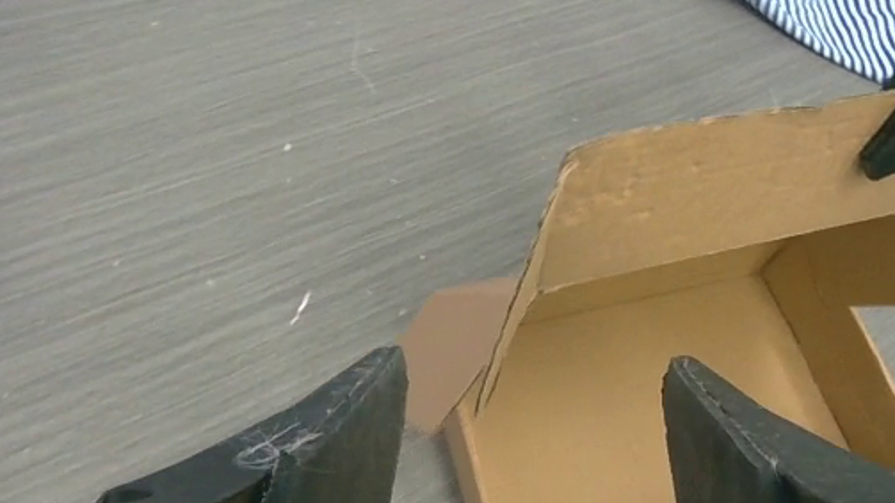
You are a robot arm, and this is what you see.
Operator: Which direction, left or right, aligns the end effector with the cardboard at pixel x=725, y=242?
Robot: Right.
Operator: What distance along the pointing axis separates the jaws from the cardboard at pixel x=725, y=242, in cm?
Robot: Approximately 7.6 centimetres.
